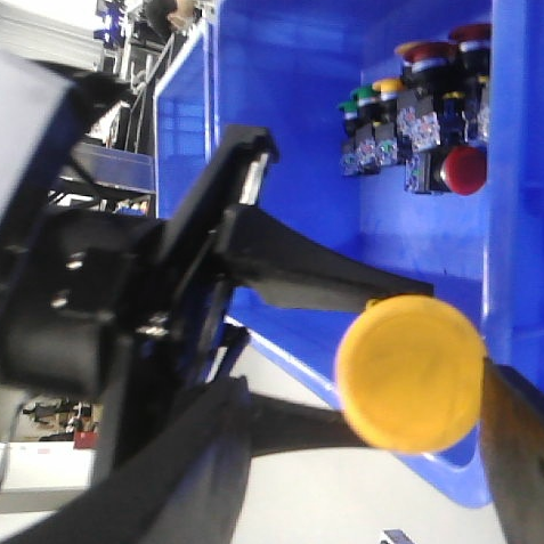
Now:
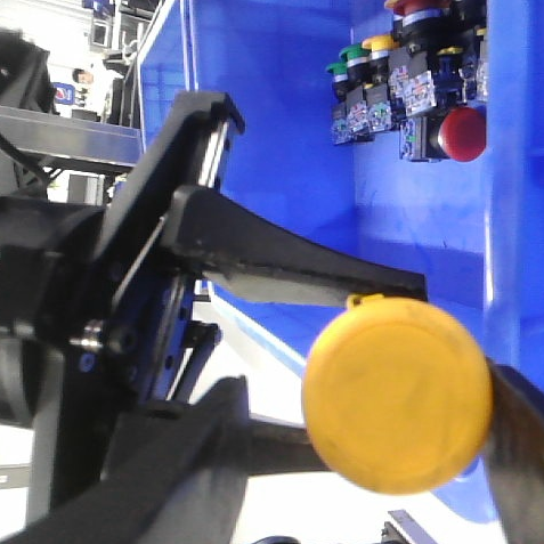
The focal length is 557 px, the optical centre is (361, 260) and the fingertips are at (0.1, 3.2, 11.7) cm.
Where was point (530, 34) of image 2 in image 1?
[526, 86]
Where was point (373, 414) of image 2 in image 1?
[392, 384]
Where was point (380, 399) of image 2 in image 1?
[397, 372]
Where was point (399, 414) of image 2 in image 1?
[415, 388]
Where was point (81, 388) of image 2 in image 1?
[139, 372]
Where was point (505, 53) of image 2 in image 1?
[505, 100]
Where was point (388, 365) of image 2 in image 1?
[403, 346]
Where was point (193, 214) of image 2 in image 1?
[242, 227]
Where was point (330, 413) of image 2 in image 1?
[360, 385]
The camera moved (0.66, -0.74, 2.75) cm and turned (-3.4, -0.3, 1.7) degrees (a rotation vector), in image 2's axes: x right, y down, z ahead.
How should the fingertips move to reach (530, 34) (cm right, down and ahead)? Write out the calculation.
In image 1: (526, 86)
Lens distortion: small, but the shift is too small to rely on once the turn is undone
Estimated depth ≈ 14.6 cm
Right of the camera = (x - centre x) * depth / focal length = (530 - 361) * 14.6 / 557 = 4.4 cm
Down from the camera = (y - centre y) * depth / focal length = (34 - 260) * 14.6 / 557 = -5.9 cm
Offset = (right, down, depth) - fingertips = (4.4, -5.9, 14.6) - (0.1, 3.2, 11.7) = (4.3, -9.1, 2.9) cm
Between the fingers? no
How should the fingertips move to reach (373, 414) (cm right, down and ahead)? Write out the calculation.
In image 1: (392, 384)
Lens distortion: small
Without the rotation = (392, 384) rotated by (3.4, 0.3, -1.7) degrees = (398, 349)
Parallax in y = 349 - 414 = -65 px
Pixels from centre = 349 - 260 = 89 px
Depth = (focal length * move down - pixels from centre * move ahead) / parallax = (557 * (-0.74) - 89 * 2.75) / (-65) = (-412.18 - 244.75) / (-65) = -656.93 / (-65) = 10.1 cm
Right of the camera = (x - centre x) * depth / focal length = (373 - 361) * 10.1 / 557 = 0.2 cm
Down from the camera = (y - centre y) * depth / focal length = (414 - 260) * 10.1 / 557 = 2.8 cm
Offset = (right, down, depth) - fingertips = (0.2, 2.8, 10.1) - (0.1, 3.2, 11.7) = (0.1, -0.4, -1.6) cm
Between the fingers? yes
